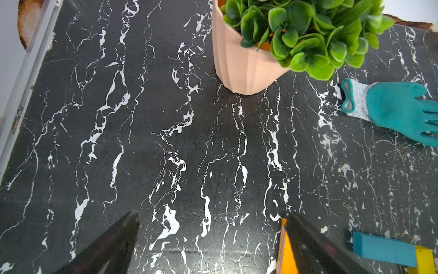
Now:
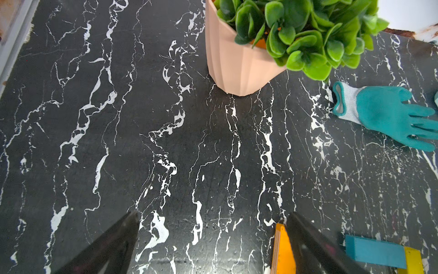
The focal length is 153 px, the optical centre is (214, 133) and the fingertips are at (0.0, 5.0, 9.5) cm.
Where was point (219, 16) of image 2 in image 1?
[225, 21]
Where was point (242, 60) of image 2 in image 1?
[248, 61]
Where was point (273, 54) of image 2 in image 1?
[276, 57]
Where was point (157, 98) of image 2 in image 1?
[168, 98]
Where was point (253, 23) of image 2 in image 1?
[257, 28]
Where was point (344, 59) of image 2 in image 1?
[347, 59]
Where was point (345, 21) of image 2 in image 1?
[347, 24]
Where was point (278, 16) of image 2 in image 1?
[282, 20]
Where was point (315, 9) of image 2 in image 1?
[317, 12]
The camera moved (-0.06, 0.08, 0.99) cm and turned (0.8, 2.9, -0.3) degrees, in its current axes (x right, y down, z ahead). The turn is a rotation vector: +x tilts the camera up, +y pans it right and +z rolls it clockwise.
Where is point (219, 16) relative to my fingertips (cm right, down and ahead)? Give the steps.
In image 1: (225, 21)
Lens distortion: small
Without the rotation = (225, 21) rotated by (-0.8, -2.9, 0.3) degrees = (218, 25)
Disparity in y = 25 - 16 = 9 px, too small to triangulate
Depth ≈ 14.1 cm
Right of the camera ≈ 0.5 cm
Down from the camera ≈ -10.1 cm
From the fingertips = (right, down, depth) - fingertips = (0.5, -10.1, 14.1) - (0.0, 5.0, 9.5) = (0.5, -15.1, 4.6) cm
Is that point where the fingertips would close? no
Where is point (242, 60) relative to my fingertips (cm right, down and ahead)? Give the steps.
In image 1: (248, 61)
Lens distortion: small
Without the rotation = (248, 61) rotated by (-0.8, -2.9, 0.3) degrees = (240, 64)
Disparity in y = 64 - 60 = 4 px, too small to triangulate
Depth ≈ 16.4 cm
Right of the camera ≈ 3.0 cm
Down from the camera ≈ -7.4 cm
From the fingertips = (right, down, depth) - fingertips = (3.0, -7.4, 16.4) - (0.0, 5.0, 9.5) = (3.0, -12.4, 6.9) cm
Is that point where the fingertips would close? no
